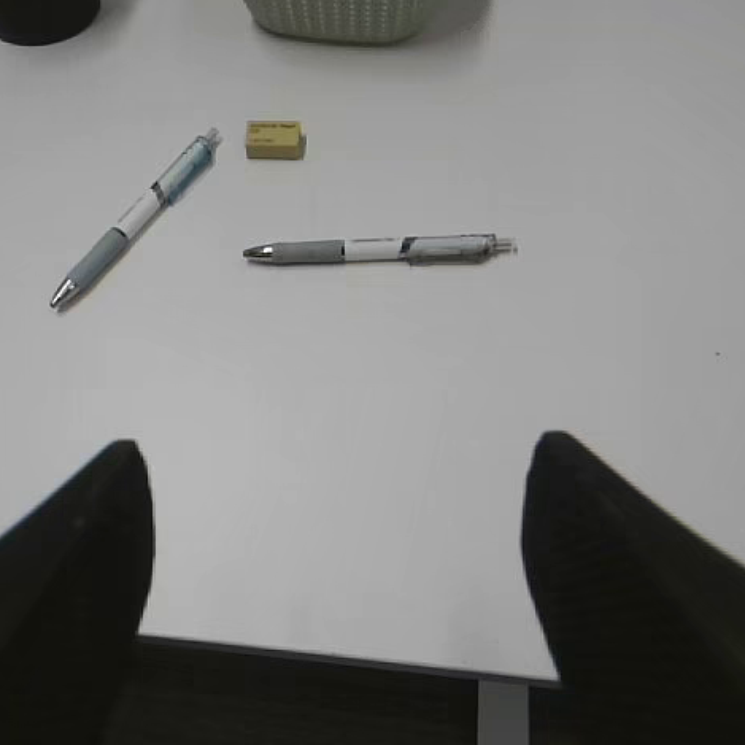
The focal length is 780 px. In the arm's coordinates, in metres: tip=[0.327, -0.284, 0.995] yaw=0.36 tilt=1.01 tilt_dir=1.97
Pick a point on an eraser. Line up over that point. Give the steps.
Eraser: at (274, 140)
Spot straight below the gripper: (364, 710)
Offset right in the picture ≈ -0.044 m
Offset up in the picture ≈ 0.302 m
Picture right, in the arm's axes = (cos(yaw), sin(yaw)) = (cos(0.36), sin(0.36)) = (0.936, 0.352)
Picture up, in the arm's axes = (-sin(yaw), cos(yaw)) = (-0.352, 0.936)
Move = offset right * picture right + offset up * picture up = -0.044 * (0.936, 0.352) + 0.302 * (-0.352, 0.936) = (-0.147, 0.267) m
Goal = tip + move = (0.327, -0.284) + (-0.147, 0.267) = (0.180, -0.017) m
Length of the move = sqrt((-0.147)^2 + 0.267^2) = 0.305 m
Lined up before moving (within 0.02 m)? 0.305 >= 0.02, so no
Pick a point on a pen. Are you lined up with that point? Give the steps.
Pen: at (189, 165)
Spot straight below the gripper: (364, 710)
Offset right in the picture ≈ -0.093 m
Offset up in the picture ≈ 0.285 m
Picture right, in the arm's axes = (cos(yaw), sin(yaw)) = (cos(0.36), sin(0.36)) = (0.936, 0.352)
Picture up, in the arm's axes = (-sin(yaw), cos(yaw)) = (-0.352, 0.936)
Move = offset right * picture right + offset up * picture up = -0.093 * (0.936, 0.352) + 0.285 * (-0.352, 0.936) = (-0.187, 0.234) m
Goal = tip + move = (0.327, -0.284) + (-0.187, 0.234) = (0.140, -0.050) m
Length of the move = sqrt((-0.187)^2 + 0.234^2) = 0.300 m
Lined up (within 0.02 m)? 0.300 >= 0.02, so no
